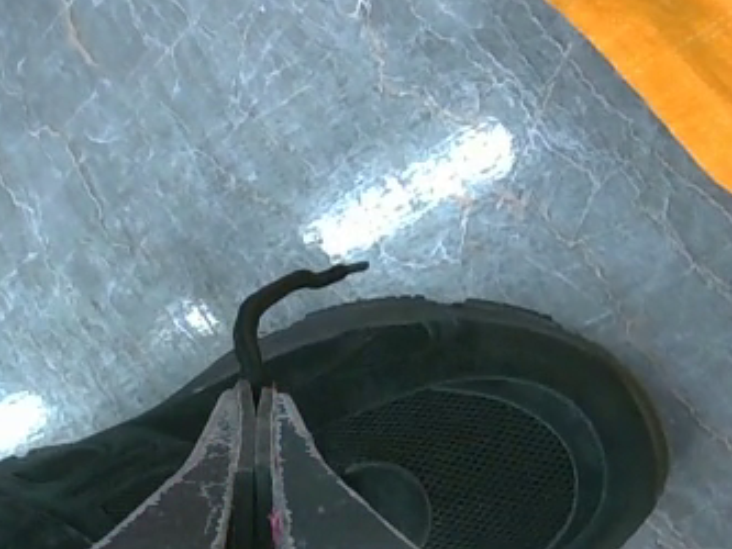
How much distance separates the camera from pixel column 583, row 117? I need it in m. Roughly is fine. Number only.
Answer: 0.29
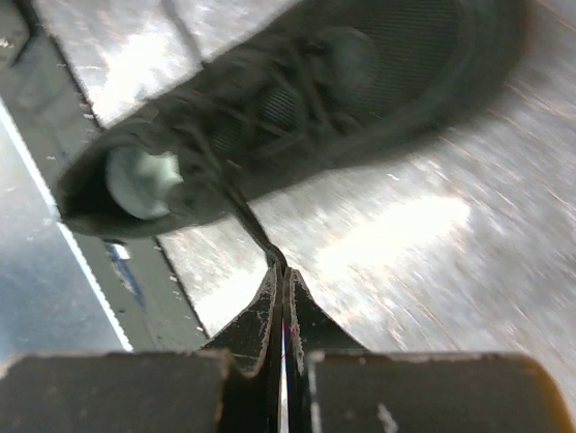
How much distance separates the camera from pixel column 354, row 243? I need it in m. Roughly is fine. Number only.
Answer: 0.28
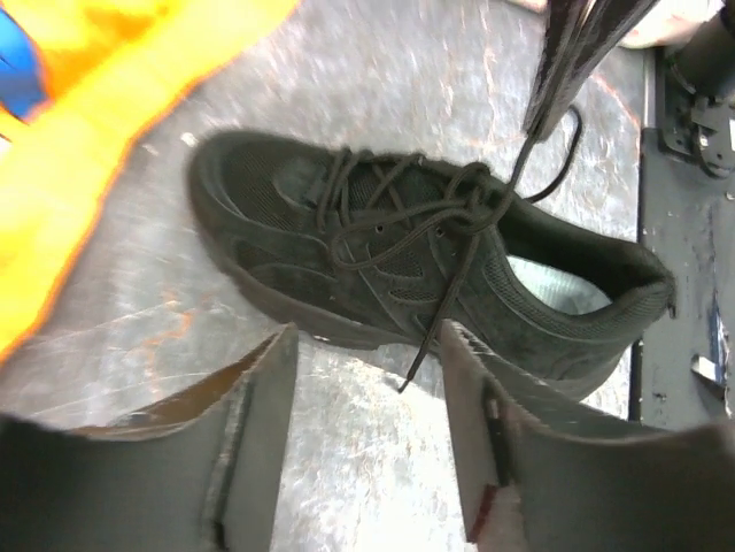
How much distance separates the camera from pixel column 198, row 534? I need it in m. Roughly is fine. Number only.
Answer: 0.07
